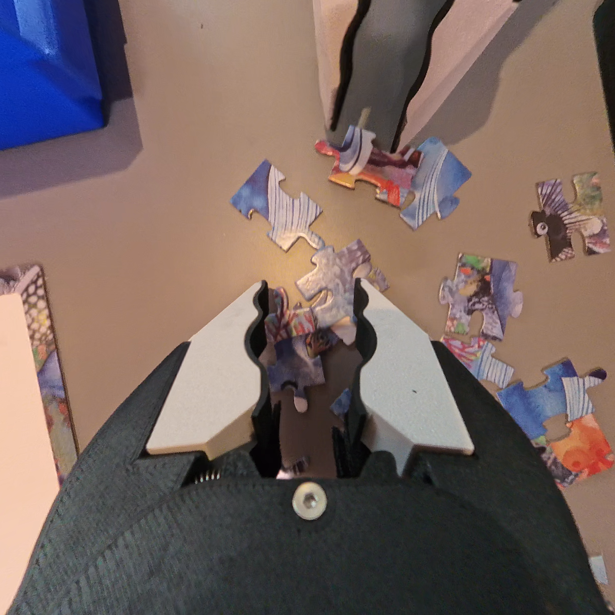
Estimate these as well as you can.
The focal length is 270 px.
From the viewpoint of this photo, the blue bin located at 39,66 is 0.12m away.
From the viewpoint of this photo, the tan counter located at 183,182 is 0.17m away.
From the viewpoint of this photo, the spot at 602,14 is 0.15m away.
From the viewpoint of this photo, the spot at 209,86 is 0.17m away.
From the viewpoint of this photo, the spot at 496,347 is 0.16m away.
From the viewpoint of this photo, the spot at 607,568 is 0.16m away.
